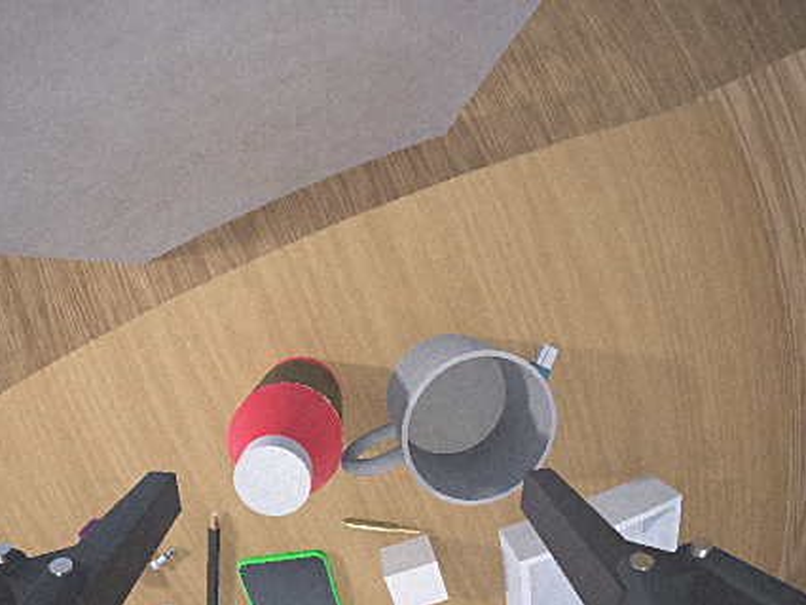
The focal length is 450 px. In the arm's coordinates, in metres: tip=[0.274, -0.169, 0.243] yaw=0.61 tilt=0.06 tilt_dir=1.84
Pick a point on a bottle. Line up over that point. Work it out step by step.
Bottle: at (281, 425)
Going straight down, the gripper lands at: (343, 364)
Error right in the picture ≈ -0.027 m
Error up in the picture ≈ -0.007 m
Picture right, in the arm's axes = (cos(yaw), sin(yaw)) = (cos(0.61), sin(0.61)) = (0.820, 0.573)
Picture up, in the arm's axes = (-sin(yaw), cos(yaw)) = (-0.573, 0.820)
Move = error right × picture right + error up × picture up = -0.027 × (0.820, 0.573) + (-0.007) × (-0.573, 0.820) = (-0.018, -0.021) m
Target = tip + move = (0.274, -0.169) + (-0.018, -0.021) = (0.256, -0.190) m
Length of the move = √((-0.018)² + (-0.021)²) = 0.028 m
Already lined up (within 0.02 m)? 0.028 ≥ 0.02, so no
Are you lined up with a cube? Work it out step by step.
Cube: at (412, 573)
Going straight down, the gripper lands at: (343, 364)
Error right in the picture ≈ 0.045 m
Error up in the picture ≈ -0.141 m
Picture right, in the arm's axes = (cos(yaw), sin(yaw)) = (cos(0.61), sin(0.61)) = (0.820, 0.573)
Picture up, in the arm's axes = (-sin(yaw), cos(yaw)) = (-0.573, 0.820)
Move = error right × picture right + error up × picture up = 0.045 × (0.820, 0.573) + (-0.141) × (-0.573, 0.820) = (0.118, -0.090) m
Target = tip + move = (0.274, -0.169) + (0.118, -0.090) = (0.392, -0.259) m
Length of the move = √(0.118² + (-0.090)²) = 0.148 m
Lined up (within 0.02 m)? 0.148 ≥ 0.02, so no
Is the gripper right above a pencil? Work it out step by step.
Pencil: at (213, 581)
Going straight down, the gripper lands at: (343, 364)
Error right in the picture ≈ -0.104 m
Error up in the picture ≈ -0.173 m
Picture right, in the arm's axes = (cos(yaw), sin(yaw)) = (cos(0.61), sin(0.61)) = (0.820, 0.573)
Picture up, in the arm's axes = (-sin(yaw), cos(yaw)) = (-0.573, 0.820)
Move = error right × picture right + error up × picture up = -0.104 × (0.820, 0.573) + (-0.173) × (-0.573, 0.820) = (0.014, -0.201) m
Target = tip + move = (0.274, -0.169) + (0.014, -0.201) = (0.288, -0.370) m
Length of the move = √(0.014² + (-0.201)²) = 0.201 m
Lined up (within 0.02 m)? 0.201 ≥ 0.02, so no
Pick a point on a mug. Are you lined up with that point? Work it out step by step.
Mug: at (461, 421)
Going straight down, the gripper lands at: (343, 364)
Error right in the picture ≈ 0.081 m
Error up in the picture ≈ -0.041 m
Picture right, in the arm's axes = (cos(yaw), sin(yaw)) = (cos(0.61), sin(0.61)) = (0.820, 0.573)
Picture up, in the arm's axes = (-sin(yaw), cos(yaw)) = (-0.573, 0.820)
Move = error right × picture right + error up × picture up = 0.081 × (0.820, 0.573) + (-0.041) × (-0.573, 0.820) = (0.090, 0.013) m
Target = tip + move = (0.274, -0.169) + (0.090, 0.013) = (0.364, -0.156) m
Length of the move = √(0.090² + 0.013²) = 0.091 m
Lined up (within 0.02 m)? 0.091 ≥ 0.02, so no
